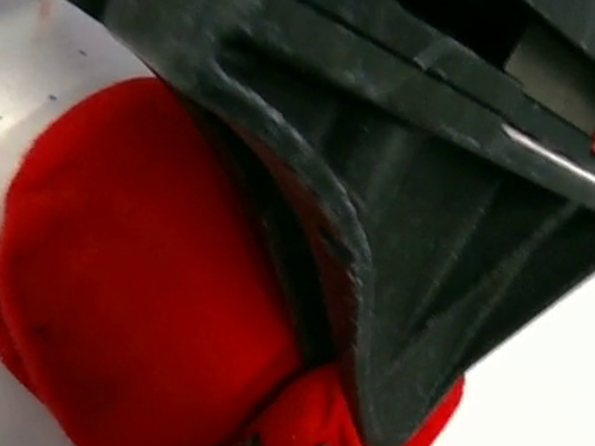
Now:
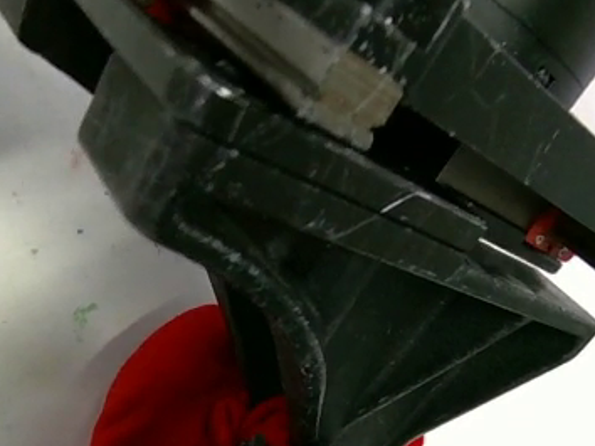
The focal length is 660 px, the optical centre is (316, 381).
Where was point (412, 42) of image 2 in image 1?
moved
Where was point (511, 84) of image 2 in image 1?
moved
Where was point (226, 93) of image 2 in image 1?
moved
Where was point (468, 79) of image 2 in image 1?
moved
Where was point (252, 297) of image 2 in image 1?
moved
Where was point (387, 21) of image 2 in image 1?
out of view
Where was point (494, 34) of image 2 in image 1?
out of view
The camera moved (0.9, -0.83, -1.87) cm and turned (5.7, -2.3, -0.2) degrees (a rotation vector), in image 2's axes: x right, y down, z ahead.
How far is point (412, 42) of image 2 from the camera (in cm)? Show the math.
Match in image 1: it moved, so can't triangulate
Depth by eye ≈ 6.3 cm
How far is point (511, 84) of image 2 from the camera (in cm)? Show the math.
Match in image 1: it moved, so can't triangulate
Depth by eye ≈ 7.4 cm
